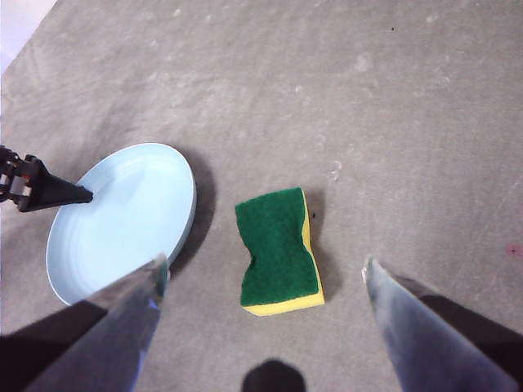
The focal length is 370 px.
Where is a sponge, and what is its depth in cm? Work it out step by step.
Position in the image: (282, 283)
Endpoints: (262, 195), (284, 311)
Span in pixels = sqrt((284 - 262)^2 + (311 - 195)^2) = 118 px
Actual span: about 10.1 cm
Depth = focal length * actual span / span in pixels = 370 * 10.1 / 118 = 31.7 cm
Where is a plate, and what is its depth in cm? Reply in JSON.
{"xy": [139, 216], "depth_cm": 42.5}
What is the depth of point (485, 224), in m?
0.29
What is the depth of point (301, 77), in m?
0.44
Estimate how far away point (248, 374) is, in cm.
30.4
